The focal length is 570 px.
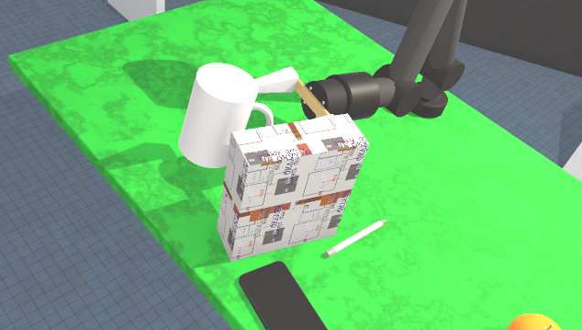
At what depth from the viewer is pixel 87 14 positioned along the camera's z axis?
100.10 inches

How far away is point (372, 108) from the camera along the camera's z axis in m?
0.881

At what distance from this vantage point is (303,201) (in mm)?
783

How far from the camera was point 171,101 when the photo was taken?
1039 mm

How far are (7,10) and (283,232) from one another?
7.190ft

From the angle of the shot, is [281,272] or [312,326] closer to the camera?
[312,326]

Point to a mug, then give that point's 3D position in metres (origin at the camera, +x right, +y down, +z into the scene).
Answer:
(218, 113), at (-0.090, -0.063, 0.698)

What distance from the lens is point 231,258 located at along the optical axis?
811 millimetres

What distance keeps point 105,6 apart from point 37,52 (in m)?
1.671

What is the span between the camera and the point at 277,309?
2.515ft

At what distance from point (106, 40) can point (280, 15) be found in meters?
0.410

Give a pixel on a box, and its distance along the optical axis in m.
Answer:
(287, 184), 0.739 m

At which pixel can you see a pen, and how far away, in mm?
(354,238), 877 mm

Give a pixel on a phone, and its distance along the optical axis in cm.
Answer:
[287,316], 76.2 cm

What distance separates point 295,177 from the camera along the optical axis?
73.5 cm

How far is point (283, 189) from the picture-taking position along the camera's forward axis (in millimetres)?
743

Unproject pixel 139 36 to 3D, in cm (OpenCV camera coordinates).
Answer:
(-31.5, -26.7, 116.6)

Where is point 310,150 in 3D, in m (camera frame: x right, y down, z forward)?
(0.025, -0.019, 0.719)

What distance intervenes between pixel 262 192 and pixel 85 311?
1.033m
